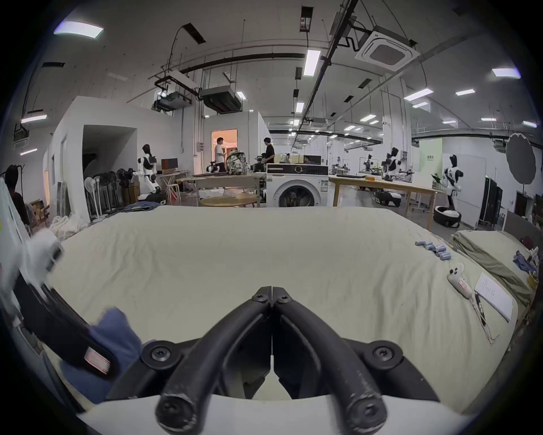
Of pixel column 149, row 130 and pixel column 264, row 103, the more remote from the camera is pixel column 264, row 103.
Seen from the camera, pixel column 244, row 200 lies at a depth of 1.80m.
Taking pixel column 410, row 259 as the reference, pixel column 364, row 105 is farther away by 5.39m.
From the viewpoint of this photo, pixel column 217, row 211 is 0.92m away.
